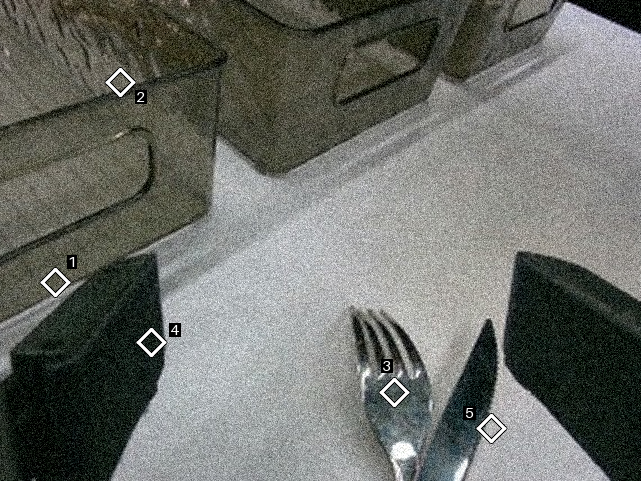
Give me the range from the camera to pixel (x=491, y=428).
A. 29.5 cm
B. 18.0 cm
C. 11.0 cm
B
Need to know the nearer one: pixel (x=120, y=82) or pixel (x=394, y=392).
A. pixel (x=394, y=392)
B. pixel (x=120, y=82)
A
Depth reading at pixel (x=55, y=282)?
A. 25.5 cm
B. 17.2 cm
B
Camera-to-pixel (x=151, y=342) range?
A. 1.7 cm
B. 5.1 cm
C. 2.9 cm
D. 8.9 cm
D
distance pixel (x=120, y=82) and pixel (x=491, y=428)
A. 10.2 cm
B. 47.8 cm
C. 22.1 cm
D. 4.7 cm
C
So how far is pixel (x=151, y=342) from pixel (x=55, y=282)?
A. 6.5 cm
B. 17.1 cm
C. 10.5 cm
C
